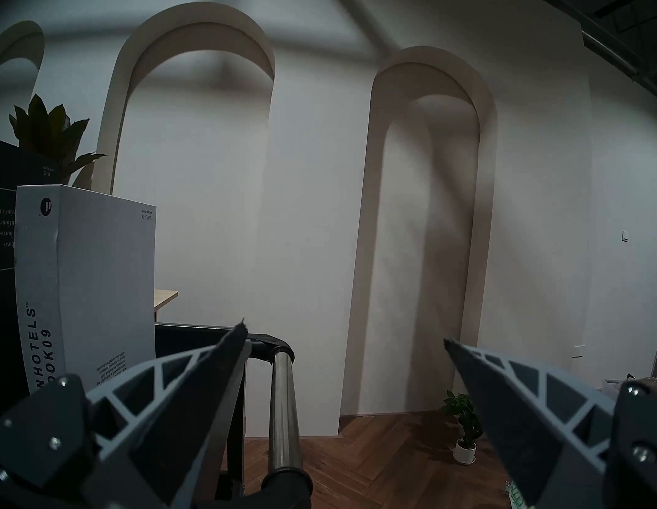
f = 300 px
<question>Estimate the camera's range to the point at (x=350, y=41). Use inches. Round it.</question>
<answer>60</answer>
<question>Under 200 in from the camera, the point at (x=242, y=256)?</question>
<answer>yep</answer>
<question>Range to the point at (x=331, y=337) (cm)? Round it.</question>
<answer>157</answer>
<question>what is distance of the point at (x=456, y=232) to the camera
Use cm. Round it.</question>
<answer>187</answer>
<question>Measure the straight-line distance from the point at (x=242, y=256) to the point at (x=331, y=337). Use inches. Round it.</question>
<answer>26</answer>
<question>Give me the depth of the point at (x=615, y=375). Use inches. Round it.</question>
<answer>91</answer>
